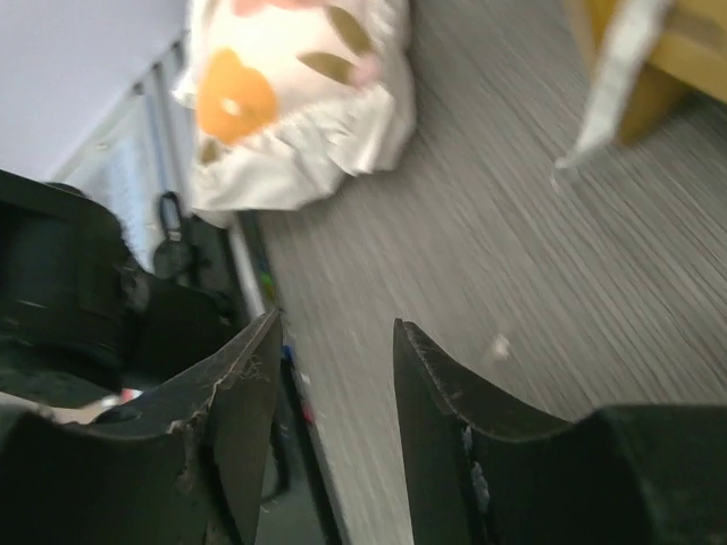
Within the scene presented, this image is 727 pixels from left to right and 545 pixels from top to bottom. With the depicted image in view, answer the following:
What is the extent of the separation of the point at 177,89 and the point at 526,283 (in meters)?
0.270

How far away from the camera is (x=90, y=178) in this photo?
0.469 metres

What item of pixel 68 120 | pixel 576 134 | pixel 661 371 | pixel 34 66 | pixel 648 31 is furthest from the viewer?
pixel 68 120

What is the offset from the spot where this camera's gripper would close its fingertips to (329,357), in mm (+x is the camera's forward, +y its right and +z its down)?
(107, -9, 27)

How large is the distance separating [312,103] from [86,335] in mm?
156

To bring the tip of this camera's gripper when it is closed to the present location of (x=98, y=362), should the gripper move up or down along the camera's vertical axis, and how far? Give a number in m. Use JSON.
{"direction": "down", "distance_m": 0.022}

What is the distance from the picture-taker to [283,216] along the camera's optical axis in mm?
307

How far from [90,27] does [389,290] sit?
38.2cm

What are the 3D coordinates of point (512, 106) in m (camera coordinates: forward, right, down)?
(0.240, 0.072, -0.080)

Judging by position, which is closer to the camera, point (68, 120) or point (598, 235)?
point (598, 235)

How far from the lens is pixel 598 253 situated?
199 mm

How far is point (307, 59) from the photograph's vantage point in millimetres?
244

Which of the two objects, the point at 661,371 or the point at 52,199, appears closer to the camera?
the point at 661,371

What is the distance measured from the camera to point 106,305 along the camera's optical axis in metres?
0.205

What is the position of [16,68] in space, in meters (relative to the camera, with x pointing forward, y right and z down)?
(0.427, -0.313, -0.184)

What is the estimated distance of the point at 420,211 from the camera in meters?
0.251

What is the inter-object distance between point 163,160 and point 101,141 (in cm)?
12.8

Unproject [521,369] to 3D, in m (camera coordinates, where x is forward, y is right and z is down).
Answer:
(0.203, 0.065, 0.040)

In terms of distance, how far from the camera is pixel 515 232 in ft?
0.726

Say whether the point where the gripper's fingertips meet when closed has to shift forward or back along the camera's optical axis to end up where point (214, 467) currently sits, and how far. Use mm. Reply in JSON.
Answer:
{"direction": "back", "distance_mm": 77}

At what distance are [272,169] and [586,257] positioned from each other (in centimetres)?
16.6

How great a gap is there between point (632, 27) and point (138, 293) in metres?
0.226

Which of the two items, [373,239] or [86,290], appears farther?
[373,239]

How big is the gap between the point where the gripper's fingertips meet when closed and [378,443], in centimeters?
10.1

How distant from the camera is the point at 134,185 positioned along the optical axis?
41.8 centimetres

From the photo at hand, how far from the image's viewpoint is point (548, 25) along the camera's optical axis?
242 mm

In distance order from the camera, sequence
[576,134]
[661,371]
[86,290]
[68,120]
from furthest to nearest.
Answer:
[68,120] > [576,134] > [86,290] > [661,371]
